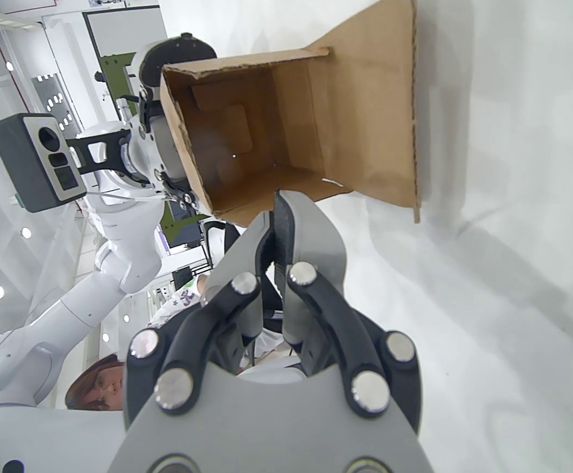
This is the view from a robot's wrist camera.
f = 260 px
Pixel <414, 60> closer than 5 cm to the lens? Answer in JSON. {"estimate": false}
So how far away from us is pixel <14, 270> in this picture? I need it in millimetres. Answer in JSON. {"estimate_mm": 4485}
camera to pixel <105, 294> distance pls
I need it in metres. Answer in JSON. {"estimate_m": 0.52}
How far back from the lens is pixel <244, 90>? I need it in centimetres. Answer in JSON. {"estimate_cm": 17}
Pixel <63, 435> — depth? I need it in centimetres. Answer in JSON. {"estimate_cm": 34}
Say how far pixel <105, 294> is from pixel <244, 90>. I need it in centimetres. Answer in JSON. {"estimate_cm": 54}
